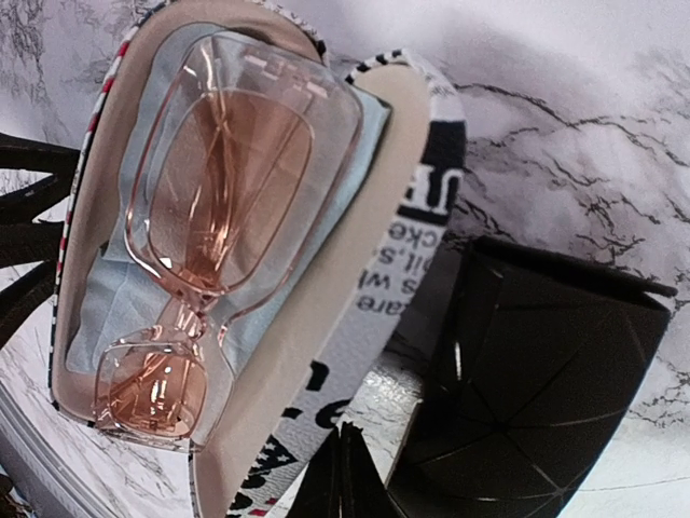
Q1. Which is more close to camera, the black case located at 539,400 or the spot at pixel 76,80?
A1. The black case located at 539,400.

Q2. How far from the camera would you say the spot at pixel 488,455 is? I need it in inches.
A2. 3.0 in.

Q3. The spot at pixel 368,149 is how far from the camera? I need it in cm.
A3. 7.9 cm.

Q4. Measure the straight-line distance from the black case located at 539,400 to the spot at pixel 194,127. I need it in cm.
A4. 10.1 cm.

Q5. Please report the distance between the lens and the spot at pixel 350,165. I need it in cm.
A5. 8.2 cm.

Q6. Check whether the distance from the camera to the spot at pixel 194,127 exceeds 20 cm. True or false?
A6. False.

